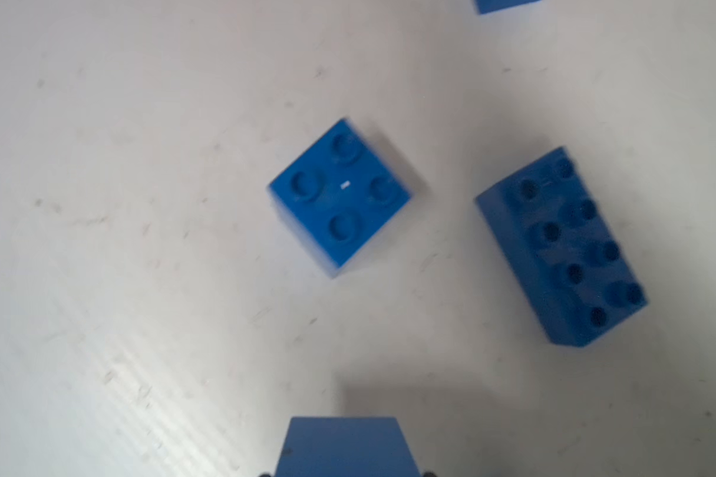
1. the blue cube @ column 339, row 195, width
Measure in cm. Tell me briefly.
The blue cube @ column 339, row 195: about 3.2 centimeters.
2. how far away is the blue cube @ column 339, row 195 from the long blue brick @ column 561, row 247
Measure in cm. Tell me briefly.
Approximately 8.6 centimeters.
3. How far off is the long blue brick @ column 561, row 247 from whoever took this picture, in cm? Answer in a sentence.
It's about 14.5 centimeters away.
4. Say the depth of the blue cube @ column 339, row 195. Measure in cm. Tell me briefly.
Close to 11.8 centimeters.
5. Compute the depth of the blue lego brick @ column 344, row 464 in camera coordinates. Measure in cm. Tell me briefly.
Around 8.7 centimeters.
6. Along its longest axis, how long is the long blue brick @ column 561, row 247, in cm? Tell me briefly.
Roughly 6.1 centimeters.
